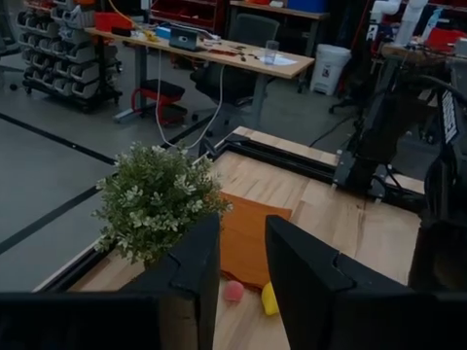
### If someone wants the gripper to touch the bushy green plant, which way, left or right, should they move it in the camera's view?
Left.

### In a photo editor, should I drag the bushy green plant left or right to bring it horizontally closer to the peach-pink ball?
Right.

